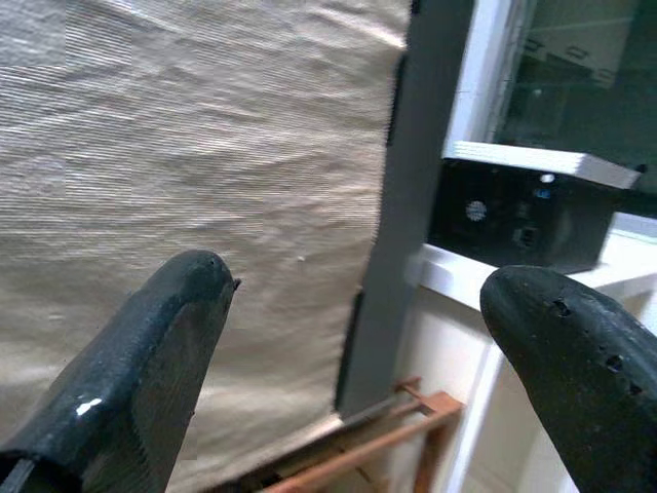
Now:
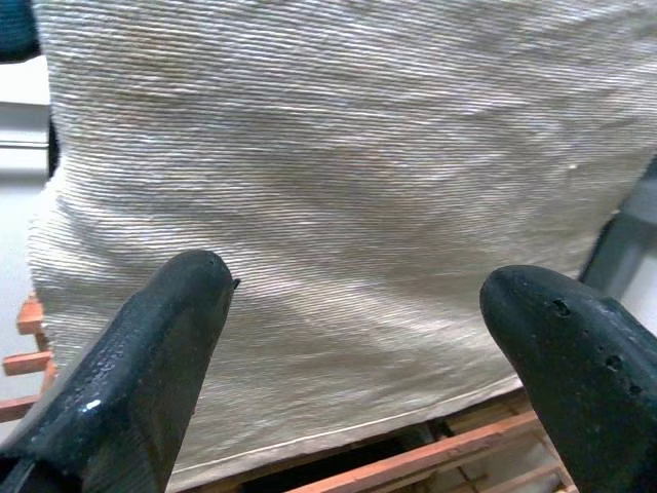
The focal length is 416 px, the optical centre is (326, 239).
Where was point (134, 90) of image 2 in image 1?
out of view
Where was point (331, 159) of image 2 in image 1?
[69, 267]
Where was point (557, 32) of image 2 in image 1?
[255, 171]
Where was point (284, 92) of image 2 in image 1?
[17, 222]
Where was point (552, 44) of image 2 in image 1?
[253, 178]
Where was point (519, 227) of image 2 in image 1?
[268, 306]
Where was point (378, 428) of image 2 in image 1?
out of view
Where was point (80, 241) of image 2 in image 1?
out of view
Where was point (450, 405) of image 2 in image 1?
[240, 464]
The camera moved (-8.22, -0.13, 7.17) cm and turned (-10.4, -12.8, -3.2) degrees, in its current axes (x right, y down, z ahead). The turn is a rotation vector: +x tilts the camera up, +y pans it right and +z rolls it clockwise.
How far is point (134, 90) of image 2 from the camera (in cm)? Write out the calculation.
Same point in image 1: out of view, so can't triangulate
Depth by eye ≈ 12.9 cm
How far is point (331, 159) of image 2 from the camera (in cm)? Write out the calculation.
Same point in image 1: (69, 267)
Lens distortion: small
Without the rotation = (69, 267) rotated by (10.4, 12.8, 3.2) degrees = (183, 181)
Parallax in x = 183 - 331 = -148 px
Pixels from centre = 183 - 326 = -143 px
Depth = (focal length * move right - pixels from centre * move ahead) / parallax = (416 * (-8.22) - (-143) * 7.17) / (-148) = (-3419.52 - (-1025.31)) / (-148) = -2394.21 / (-148) = 16.2 cm
